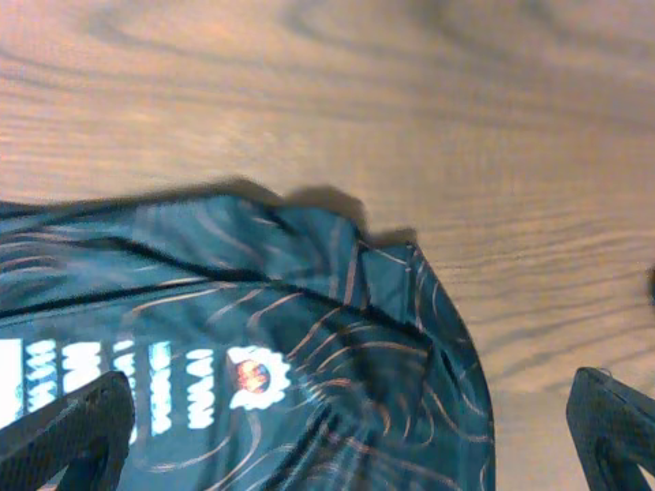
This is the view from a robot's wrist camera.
<question>From this vantage point, how far off is the spot at pixel (55,330)? Roughly is fine. Write numbers in words.</question>
<answer>Three hundred eighteen millimetres.</answer>
<question>I'd like to know the distance between the spot at pixel (427,394) and the spot at pixel (377,108). Roughly is fine. Write numbers in words.</question>
<answer>Two hundred six millimetres.</answer>
<question>Estimate the camera's range to the spot at pixel (64,33). Roughly is fine. Write numbers in words.</question>
<answer>Three hundred thirteen millimetres.</answer>
<question>I need to know if the spot at pixel (577,29) is closer than 600 millimetres to the camera.</question>
<answer>Yes.</answer>
<question>How far away does the spot at pixel (377,108) sit from the point where this was shot? Roughly is fine. Write numbers in words.</question>
<answer>Three hundred eleven millimetres.</answer>
<question>Estimate depth: the spot at pixel (86,25). Roughly is fine. Write numbers in words.</question>
<answer>Three hundred twelve millimetres.</answer>
<question>How far from the spot at pixel (577,29) is the spot at pixel (64,33)? Roughly is fine. Write numbers in words.</question>
<answer>Three hundred sixty-one millimetres.</answer>
<question>From where this photo was taken, how far away is the spot at pixel (427,394)? Roughly is fine. Write numbers in words.</question>
<answer>Three hundred thirteen millimetres.</answer>
